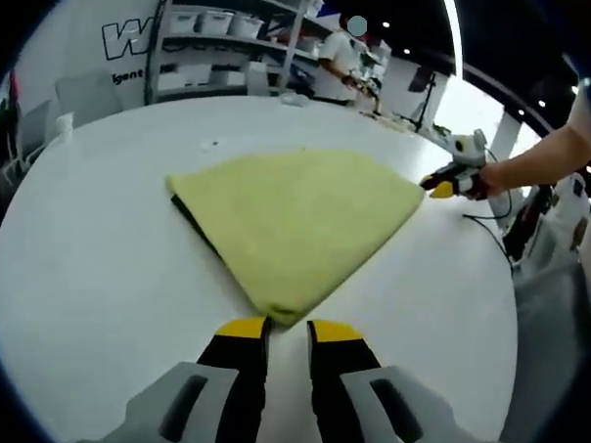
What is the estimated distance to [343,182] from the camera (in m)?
0.293

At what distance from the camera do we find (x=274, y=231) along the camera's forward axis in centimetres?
18.5

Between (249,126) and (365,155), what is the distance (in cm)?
28.1

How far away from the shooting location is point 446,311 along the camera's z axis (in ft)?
0.517

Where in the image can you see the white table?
(83,275)

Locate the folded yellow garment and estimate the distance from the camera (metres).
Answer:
(294, 222), 0.201 metres

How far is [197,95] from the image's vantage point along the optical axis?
1795 mm

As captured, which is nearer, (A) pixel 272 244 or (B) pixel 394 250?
(A) pixel 272 244

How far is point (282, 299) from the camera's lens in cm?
13.4

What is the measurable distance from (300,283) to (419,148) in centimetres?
104.7

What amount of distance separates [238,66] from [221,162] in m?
2.764

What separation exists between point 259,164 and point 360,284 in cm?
20.3

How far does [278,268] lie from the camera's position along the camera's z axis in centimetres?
15.4

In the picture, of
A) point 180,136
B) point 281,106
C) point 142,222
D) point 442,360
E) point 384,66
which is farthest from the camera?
point 384,66

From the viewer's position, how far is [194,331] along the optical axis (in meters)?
0.108

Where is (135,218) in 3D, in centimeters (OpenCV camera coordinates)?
(-16.1, -0.4, 16.4)

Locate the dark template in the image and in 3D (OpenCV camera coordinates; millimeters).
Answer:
(194, 222), at (-94, 1, 177)

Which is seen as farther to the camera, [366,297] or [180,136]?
[180,136]

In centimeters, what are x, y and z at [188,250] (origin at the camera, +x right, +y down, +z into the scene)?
(-8.9, 2.4, 15.5)

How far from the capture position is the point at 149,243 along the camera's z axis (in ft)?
0.485
